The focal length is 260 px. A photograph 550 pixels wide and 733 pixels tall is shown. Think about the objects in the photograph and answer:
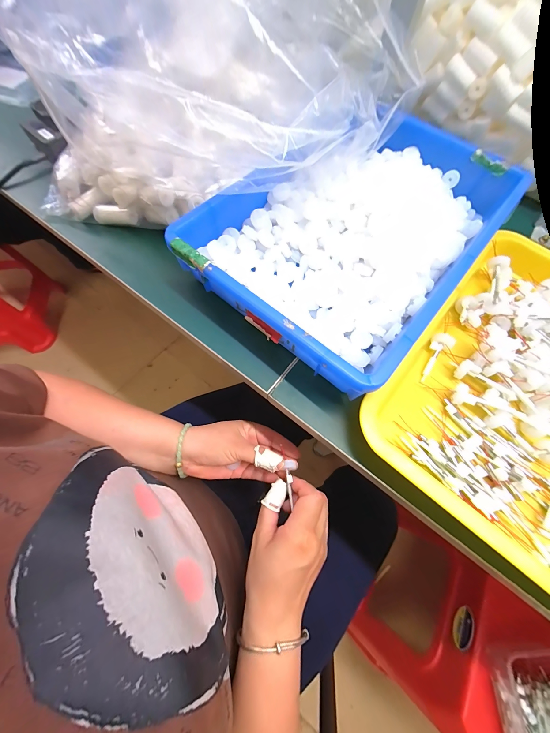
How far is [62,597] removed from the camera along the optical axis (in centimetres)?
15.8

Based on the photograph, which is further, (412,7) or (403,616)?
(403,616)

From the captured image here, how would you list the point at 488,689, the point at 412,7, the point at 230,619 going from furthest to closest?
the point at 488,689
the point at 412,7
the point at 230,619

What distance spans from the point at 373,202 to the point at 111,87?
0.259 meters

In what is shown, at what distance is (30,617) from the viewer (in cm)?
14.9

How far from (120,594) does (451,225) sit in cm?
44.1

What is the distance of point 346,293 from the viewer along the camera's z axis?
0.916ft

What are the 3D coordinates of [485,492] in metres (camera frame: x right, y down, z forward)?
(0.174, 0.104, 0.218)

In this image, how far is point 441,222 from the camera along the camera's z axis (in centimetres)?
29.5

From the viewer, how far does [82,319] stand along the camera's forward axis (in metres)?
1.121

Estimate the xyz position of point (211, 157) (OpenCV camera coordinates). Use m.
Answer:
(-0.065, -0.212, 0.267)

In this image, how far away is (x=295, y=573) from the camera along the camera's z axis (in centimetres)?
24.0

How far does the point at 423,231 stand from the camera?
0.291 meters

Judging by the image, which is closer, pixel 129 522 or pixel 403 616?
pixel 129 522

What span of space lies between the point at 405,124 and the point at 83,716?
58.5 cm

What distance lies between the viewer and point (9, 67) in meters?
0.451

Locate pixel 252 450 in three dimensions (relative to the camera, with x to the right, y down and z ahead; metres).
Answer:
(-0.026, 0.097, 0.307)

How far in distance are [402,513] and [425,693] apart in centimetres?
30.7

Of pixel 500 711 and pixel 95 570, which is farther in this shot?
pixel 500 711

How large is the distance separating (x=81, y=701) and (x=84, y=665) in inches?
0.52

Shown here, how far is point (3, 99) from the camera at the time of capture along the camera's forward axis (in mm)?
426

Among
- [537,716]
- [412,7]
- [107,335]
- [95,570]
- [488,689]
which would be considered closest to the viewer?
[95,570]

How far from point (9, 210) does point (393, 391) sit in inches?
44.61
